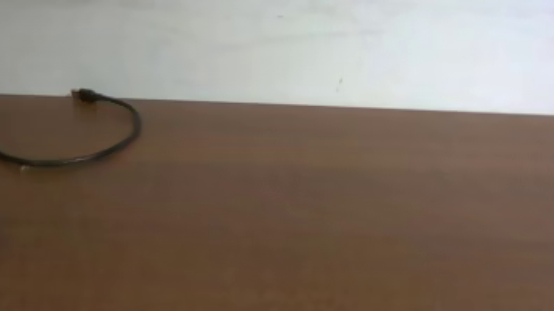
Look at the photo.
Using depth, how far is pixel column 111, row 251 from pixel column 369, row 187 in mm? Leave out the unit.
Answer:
242
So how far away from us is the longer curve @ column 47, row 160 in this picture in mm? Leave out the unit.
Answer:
461
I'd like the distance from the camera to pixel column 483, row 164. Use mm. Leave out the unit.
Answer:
543
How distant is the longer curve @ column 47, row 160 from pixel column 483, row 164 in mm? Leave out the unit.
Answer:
434
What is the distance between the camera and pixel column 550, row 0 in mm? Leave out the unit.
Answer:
605
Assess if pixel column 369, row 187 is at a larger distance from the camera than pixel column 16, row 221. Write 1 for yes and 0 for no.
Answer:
1
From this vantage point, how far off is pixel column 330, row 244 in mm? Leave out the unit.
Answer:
402
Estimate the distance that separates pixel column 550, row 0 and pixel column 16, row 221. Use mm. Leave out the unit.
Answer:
599
